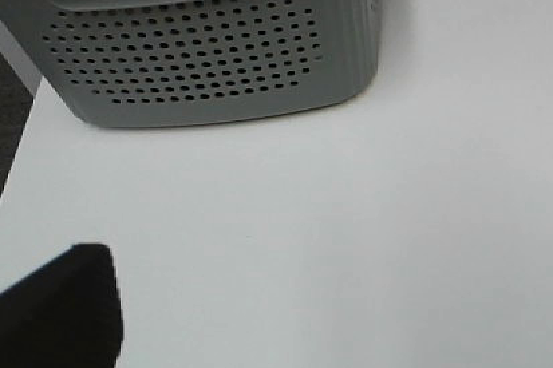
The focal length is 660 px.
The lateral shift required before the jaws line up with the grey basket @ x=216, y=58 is 9.5 cm to the left.
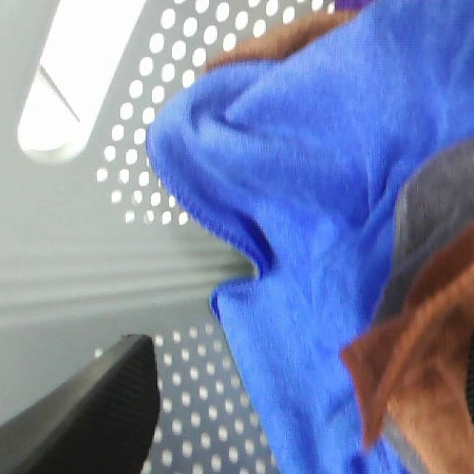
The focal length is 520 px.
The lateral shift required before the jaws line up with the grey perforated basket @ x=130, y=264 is 8.5 cm to the left.
